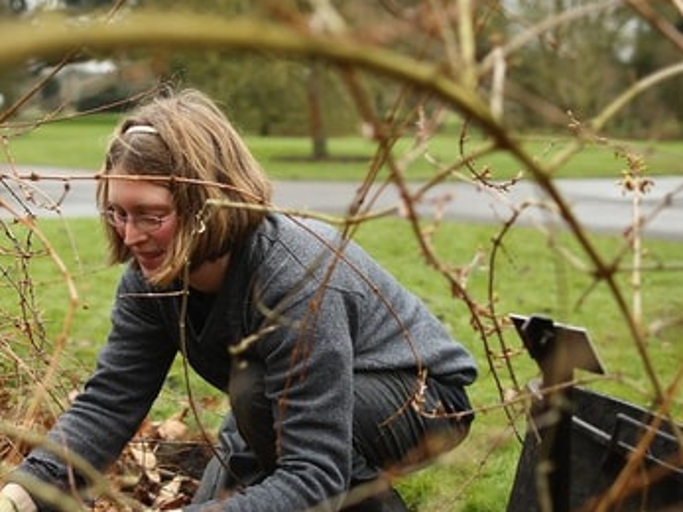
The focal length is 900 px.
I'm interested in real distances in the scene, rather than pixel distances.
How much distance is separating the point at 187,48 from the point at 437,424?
211cm

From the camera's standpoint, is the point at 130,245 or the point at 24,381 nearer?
the point at 130,245

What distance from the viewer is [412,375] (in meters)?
2.72

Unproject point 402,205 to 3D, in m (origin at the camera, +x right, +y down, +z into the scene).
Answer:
(0.07, -0.06, 1.15)

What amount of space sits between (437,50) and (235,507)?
122 centimetres

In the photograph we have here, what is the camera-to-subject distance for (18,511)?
213 cm

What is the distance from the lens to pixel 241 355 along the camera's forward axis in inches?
98.7

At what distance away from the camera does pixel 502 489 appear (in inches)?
128

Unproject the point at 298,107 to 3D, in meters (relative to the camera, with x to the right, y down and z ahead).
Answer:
(-1.25, -4.10, 25.05)

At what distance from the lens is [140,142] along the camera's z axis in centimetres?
228

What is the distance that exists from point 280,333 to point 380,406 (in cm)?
49

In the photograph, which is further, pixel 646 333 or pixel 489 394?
pixel 489 394

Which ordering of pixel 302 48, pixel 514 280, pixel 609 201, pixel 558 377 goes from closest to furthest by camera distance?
pixel 302 48 → pixel 558 377 → pixel 514 280 → pixel 609 201

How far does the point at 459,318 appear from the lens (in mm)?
6033

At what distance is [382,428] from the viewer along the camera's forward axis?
2632 mm

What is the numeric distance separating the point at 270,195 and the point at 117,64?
3.46 ft

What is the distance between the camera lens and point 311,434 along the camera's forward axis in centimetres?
216

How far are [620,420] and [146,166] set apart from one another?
1276mm

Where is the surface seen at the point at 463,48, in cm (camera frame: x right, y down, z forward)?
(14, -24, 109)

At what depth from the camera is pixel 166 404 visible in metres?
3.92

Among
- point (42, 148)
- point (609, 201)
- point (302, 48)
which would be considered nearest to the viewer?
point (302, 48)

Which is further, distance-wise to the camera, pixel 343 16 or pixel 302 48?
pixel 343 16

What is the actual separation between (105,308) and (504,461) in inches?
123
